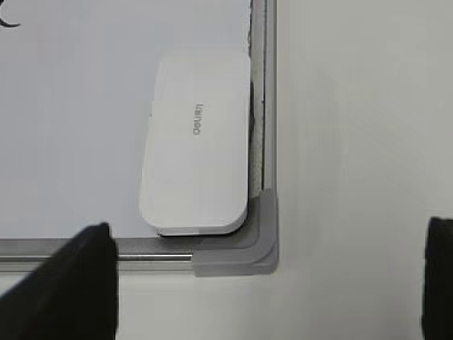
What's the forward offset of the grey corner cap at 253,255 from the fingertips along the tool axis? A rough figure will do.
about 17 cm
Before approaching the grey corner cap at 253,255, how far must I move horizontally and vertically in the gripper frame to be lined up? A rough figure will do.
left by 1 cm; down by 12 cm
